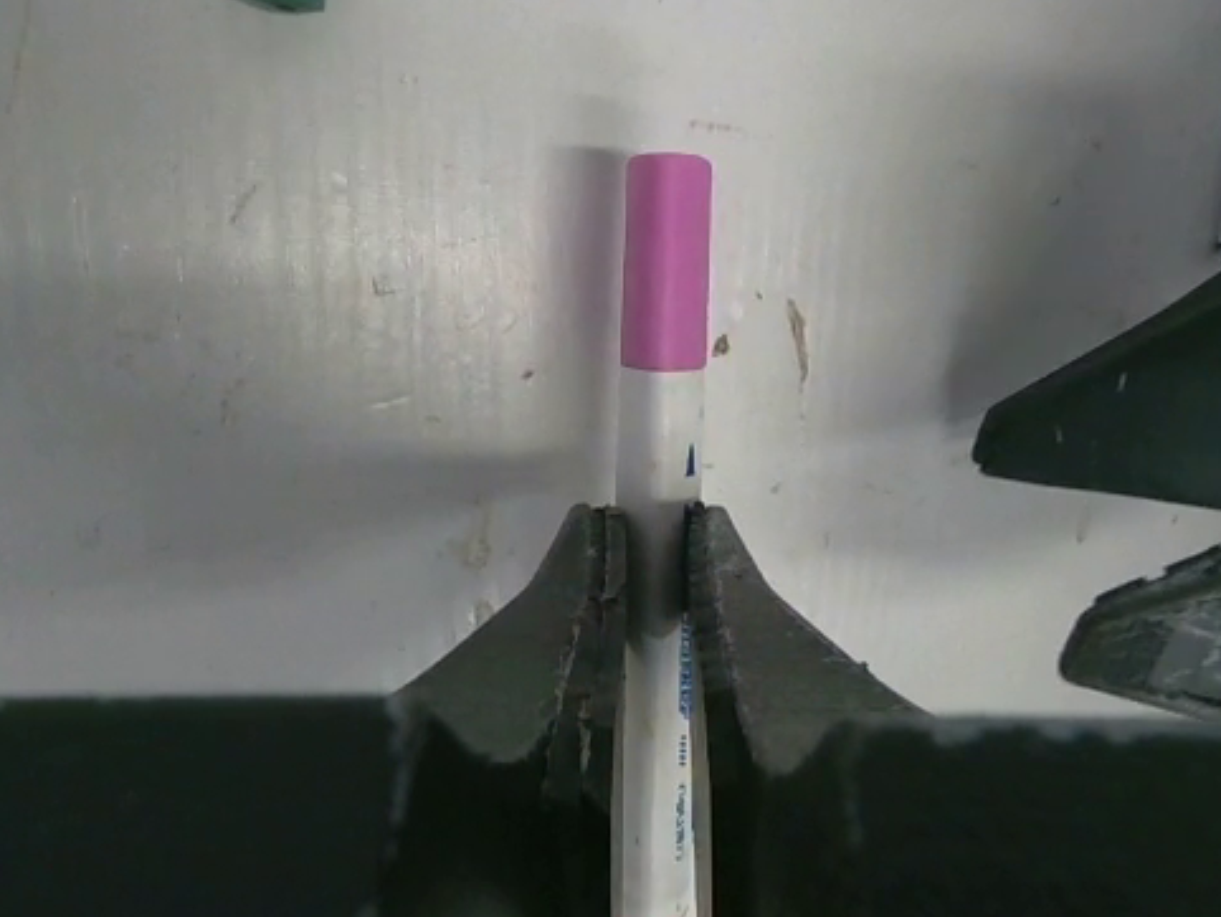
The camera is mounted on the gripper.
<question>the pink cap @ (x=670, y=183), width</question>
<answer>Close to 12 millimetres.</answer>
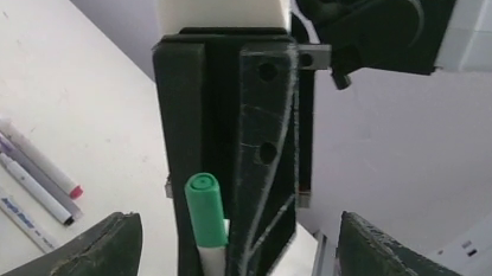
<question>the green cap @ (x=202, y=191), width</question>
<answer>Close to 12 millimetres.</answer>
